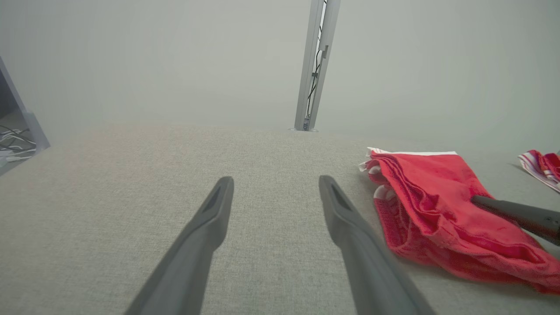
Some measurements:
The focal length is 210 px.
the spot at x=408, y=54 farther than the spot at x=186, y=128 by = 22.0cm.
